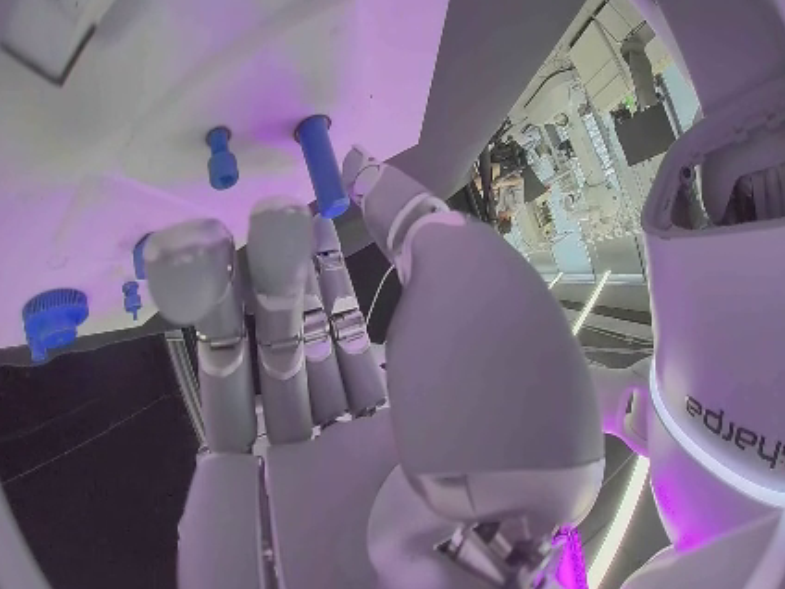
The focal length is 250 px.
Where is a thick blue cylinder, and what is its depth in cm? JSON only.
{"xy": [321, 163], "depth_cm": 11.9}
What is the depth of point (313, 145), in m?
0.119
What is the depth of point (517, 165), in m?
2.444
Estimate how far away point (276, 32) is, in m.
0.070
